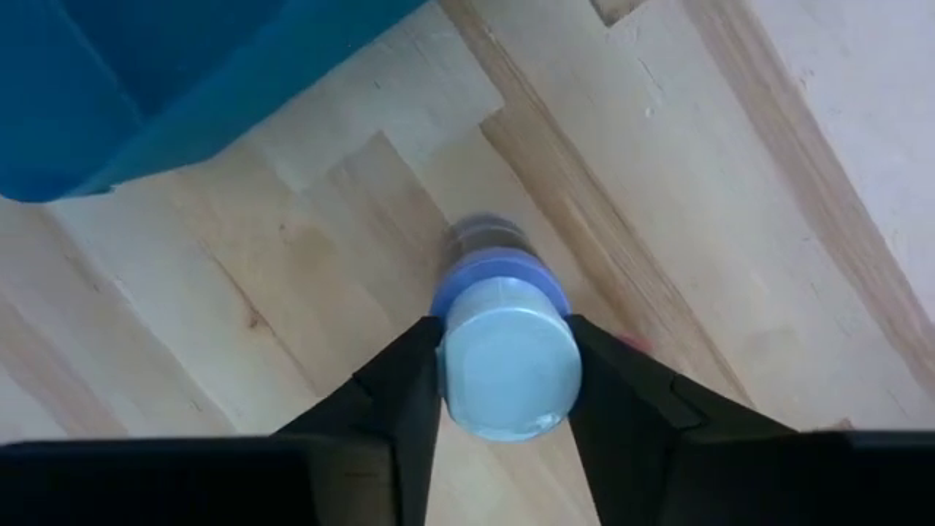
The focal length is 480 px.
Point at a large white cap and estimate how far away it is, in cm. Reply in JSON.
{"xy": [512, 358], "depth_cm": 8.9}
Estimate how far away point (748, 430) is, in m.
0.058
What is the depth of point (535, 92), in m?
0.175
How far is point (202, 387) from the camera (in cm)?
21.0
